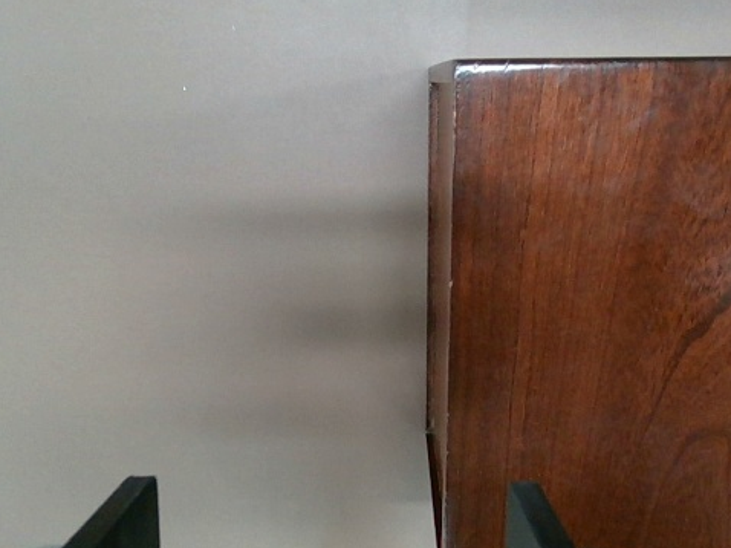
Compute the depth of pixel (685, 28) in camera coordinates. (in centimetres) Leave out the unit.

45.8

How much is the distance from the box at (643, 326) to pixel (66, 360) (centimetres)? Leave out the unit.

50.6

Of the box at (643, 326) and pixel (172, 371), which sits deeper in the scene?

pixel (172, 371)

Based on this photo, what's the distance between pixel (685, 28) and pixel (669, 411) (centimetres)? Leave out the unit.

30.9

